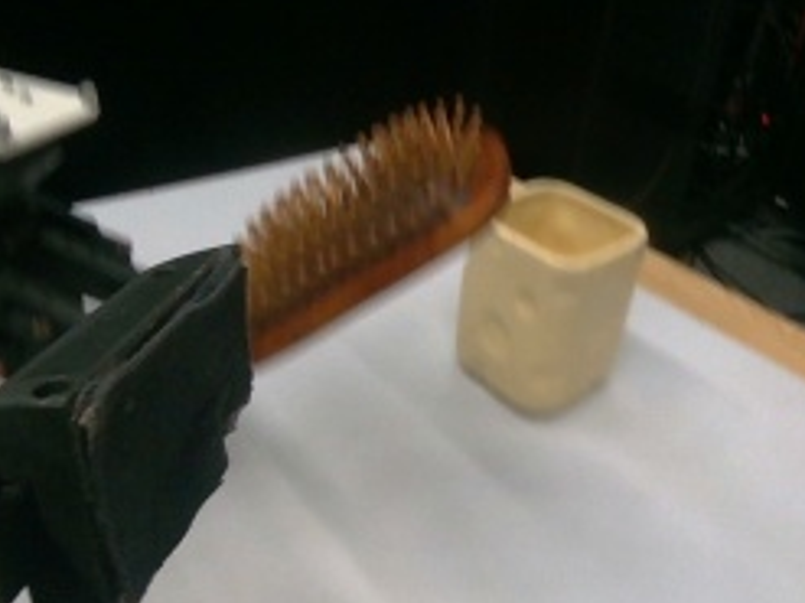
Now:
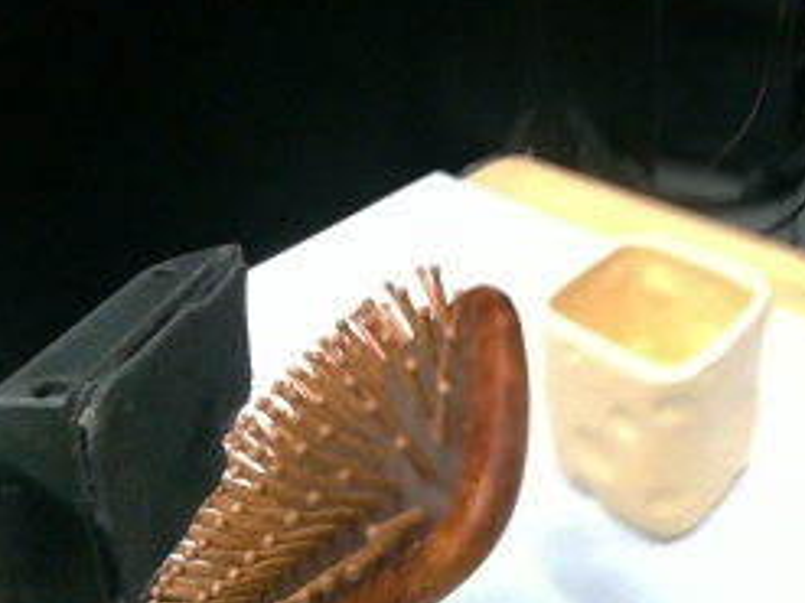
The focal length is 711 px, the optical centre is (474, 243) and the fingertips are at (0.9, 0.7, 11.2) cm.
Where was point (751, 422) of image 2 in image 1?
[614, 347]
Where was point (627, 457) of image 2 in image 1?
[520, 336]
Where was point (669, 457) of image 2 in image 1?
[553, 338]
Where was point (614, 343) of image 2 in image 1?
[529, 239]
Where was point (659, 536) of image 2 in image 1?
[531, 414]
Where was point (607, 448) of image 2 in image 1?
[506, 328]
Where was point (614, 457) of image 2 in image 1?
[509, 337]
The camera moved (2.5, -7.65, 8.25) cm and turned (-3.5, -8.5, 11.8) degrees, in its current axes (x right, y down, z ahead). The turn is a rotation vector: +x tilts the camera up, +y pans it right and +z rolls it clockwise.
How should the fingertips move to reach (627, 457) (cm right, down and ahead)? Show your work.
In image 1: (520, 336)
Lens distortion: small
Corrected for the turn = (520, 336) rotated by (3.5, 8.5, -11.8) degrees = (641, 271)
Parallax in y = 271 - 457 = -186 px
Pixels from centre = 271 - 243 = 28 px
Depth = (focal length × move down - pixels from centre × move ahead) / parallax = (711 × (-7.65) - 28 × 8.25) / (-186) = (-5439.15 - 231) / (-186) = -5670.15 / (-186) = 30.5 cm
Right of the camera = (x - centre x) × depth / focal length = (627 - 474) × 30.5 / 711 = 6.6 cm
Down from the camera = (y - centre y) × depth / focal length = (457 - 243) × 30.5 / 711 = 9.2 cm
From the fingertips = (right, down, depth) - fingertips = (6.6, 9.2, 30.5) - (0.9, 0.7, 11.2) = (5.7, 8.5, 19.3) cm
Between the fingers? no
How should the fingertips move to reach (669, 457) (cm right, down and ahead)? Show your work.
In image 1: (553, 338)
Lens distortion: small
Corrected for the turn = (553, 338) rotated by (3.5, 8.5, -11.8) degrees = (675, 267)
Parallax in y = 267 - 457 = -190 px
Pixels from centre = 267 - 243 = 24 px
Depth = (focal length × move down - pixels from centre × move ahead) / parallax = (711 × (-7.65) - 24 × 8.25) / (-190) = (-5439.15 - 198) / (-190) = -5637.15 / (-190) = 29.7 cm
Right of the camera = (x - centre x) × depth / focal length = (669 - 474) × 29.7 / 711 = 8.1 cm
Down from the camera = (y - centre y) × depth / focal length = (457 - 243) × 29.7 / 711 = 8.9 cm
From the fingertips = (right, down, depth) - fingertips = (8.1, 8.9, 29.7) - (0.9, 0.7, 11.2) = (7.2, 8.2, 18.5) cm
Between the fingers? no
